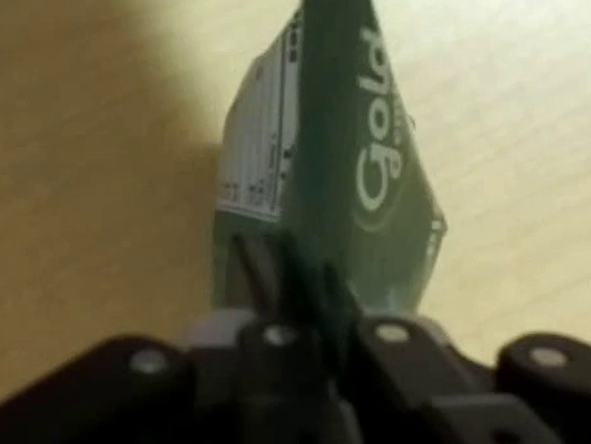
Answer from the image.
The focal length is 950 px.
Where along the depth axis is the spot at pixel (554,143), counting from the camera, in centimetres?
roughly 33.4 centimetres

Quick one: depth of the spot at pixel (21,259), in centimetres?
roughly 34.0 centimetres

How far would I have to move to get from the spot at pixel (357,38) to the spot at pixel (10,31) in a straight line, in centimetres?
roughly 23.1 centimetres

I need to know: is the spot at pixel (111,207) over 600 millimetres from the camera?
no

